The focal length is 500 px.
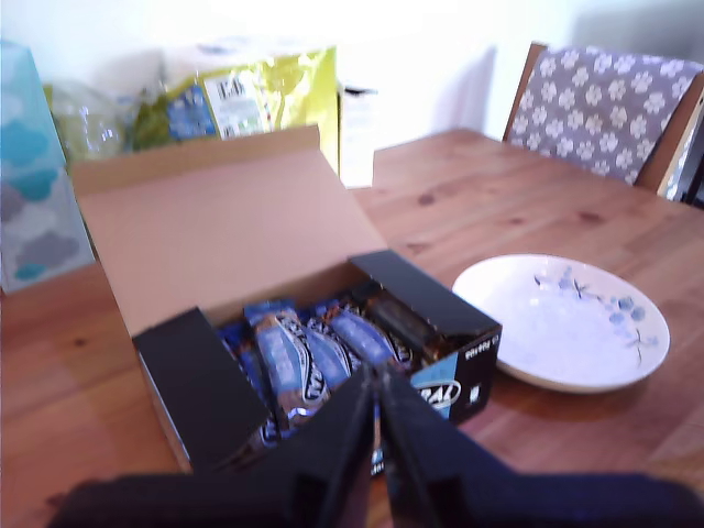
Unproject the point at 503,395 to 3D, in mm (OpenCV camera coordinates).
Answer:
(124, 108, 432)

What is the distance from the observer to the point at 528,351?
1.518 ft

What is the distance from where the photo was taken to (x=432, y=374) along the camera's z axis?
340mm

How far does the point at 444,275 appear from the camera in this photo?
0.58m

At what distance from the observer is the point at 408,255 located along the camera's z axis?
62.1 centimetres

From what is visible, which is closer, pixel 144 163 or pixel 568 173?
pixel 144 163

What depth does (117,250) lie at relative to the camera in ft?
1.29

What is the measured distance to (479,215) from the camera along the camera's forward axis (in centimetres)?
71.6

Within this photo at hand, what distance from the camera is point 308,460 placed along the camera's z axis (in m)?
0.08

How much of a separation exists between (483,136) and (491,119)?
0.12 m

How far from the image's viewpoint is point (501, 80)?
41.56 inches

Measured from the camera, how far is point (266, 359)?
1.117ft

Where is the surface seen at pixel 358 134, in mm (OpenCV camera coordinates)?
(-2, -200, 735)

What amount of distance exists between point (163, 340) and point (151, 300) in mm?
42

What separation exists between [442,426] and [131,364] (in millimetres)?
433

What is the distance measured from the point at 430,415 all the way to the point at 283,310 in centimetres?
30.5

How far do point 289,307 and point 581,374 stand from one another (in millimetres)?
261

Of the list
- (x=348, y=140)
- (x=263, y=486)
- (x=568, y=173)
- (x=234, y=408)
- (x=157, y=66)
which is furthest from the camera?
(x=568, y=173)

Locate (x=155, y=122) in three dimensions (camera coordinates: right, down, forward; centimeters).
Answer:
(-23.8, -17.2, 58.4)

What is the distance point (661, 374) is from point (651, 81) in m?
0.56

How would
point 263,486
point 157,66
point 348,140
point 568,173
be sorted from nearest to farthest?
point 263,486, point 157,66, point 348,140, point 568,173

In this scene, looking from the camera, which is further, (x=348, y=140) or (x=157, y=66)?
(x=348, y=140)

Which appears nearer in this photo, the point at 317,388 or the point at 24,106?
the point at 317,388
